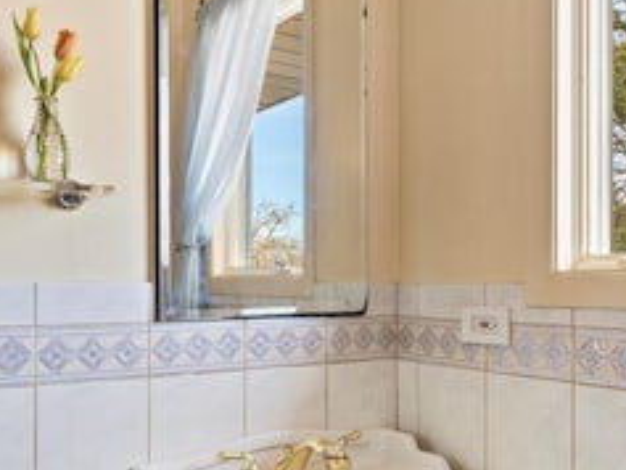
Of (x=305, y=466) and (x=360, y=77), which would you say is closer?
(x=305, y=466)

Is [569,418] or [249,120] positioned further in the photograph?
[249,120]

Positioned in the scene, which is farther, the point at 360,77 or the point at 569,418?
the point at 360,77

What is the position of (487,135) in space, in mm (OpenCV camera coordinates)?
(355, -198, 1455)

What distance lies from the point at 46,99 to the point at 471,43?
2.78 feet

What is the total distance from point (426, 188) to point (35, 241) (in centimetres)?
83

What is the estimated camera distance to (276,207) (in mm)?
1524

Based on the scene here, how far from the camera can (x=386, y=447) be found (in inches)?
61.1

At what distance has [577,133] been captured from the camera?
1.34m

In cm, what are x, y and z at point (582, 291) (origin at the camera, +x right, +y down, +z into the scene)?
(48, 10, 125)

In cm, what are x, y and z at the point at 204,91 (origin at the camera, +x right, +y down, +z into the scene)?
(-22, -28, 144)

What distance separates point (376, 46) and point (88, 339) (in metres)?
0.93

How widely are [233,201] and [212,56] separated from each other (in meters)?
0.29

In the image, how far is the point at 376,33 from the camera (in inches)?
65.7

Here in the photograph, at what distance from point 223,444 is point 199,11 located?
2.80 feet

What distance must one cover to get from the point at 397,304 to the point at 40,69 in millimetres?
906

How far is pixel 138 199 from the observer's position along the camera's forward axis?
132 centimetres

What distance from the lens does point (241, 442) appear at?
4.59 feet

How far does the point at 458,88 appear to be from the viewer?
1.53 metres

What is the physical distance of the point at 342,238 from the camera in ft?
5.24

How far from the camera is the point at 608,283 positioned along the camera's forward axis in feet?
3.96
